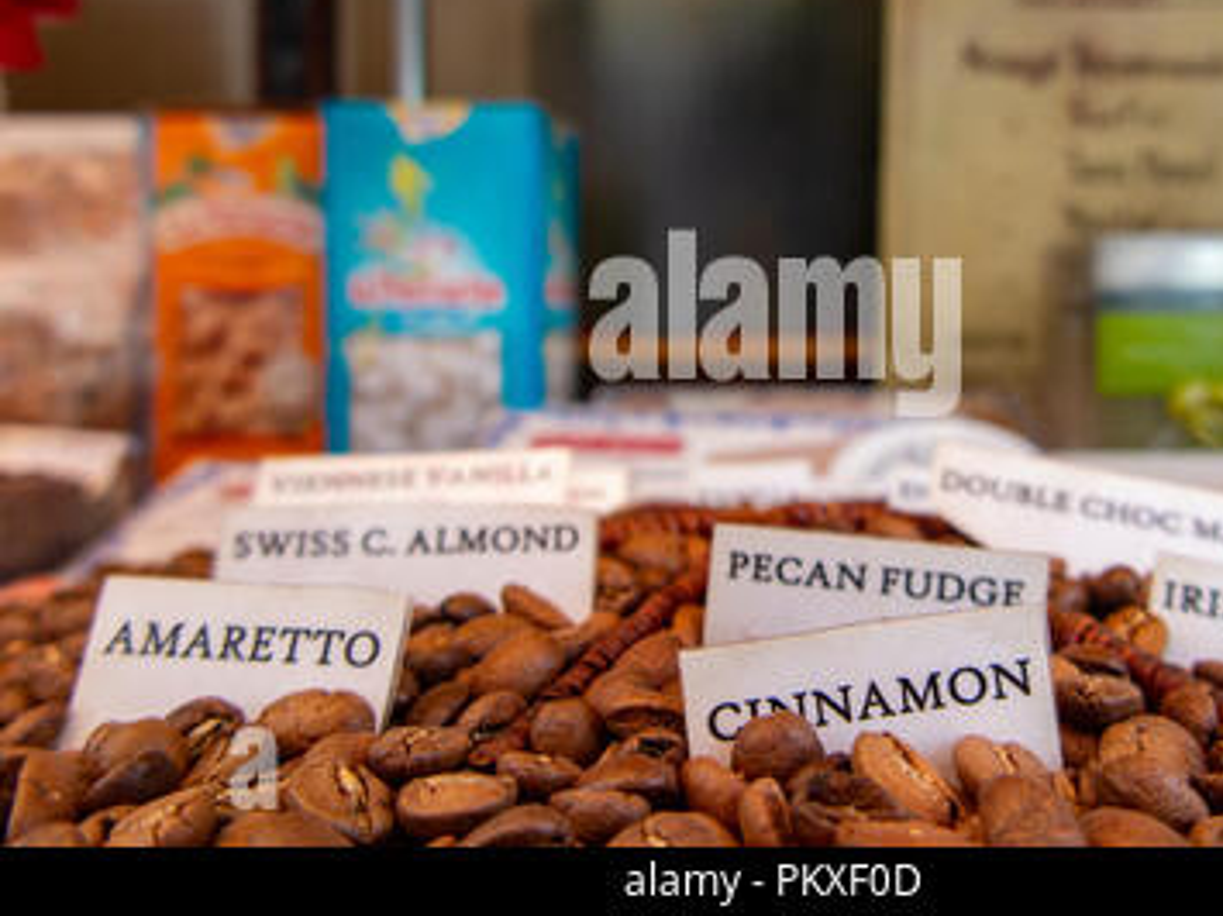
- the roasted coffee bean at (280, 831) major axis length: 1.1cm.
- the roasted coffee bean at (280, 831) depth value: 15.5cm.
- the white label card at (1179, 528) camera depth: 21.1cm.
